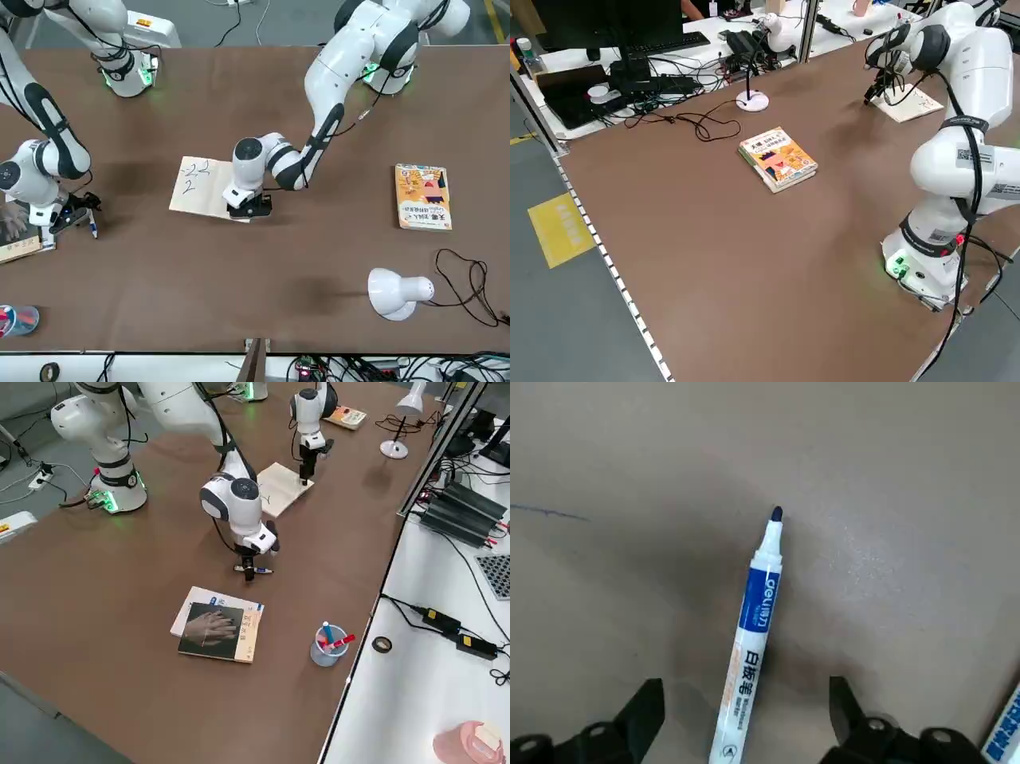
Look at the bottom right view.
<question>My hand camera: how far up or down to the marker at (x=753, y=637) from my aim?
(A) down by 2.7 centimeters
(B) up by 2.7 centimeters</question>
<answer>(B)</answer>
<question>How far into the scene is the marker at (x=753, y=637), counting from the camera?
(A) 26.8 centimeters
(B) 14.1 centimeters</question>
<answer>(B)</answer>
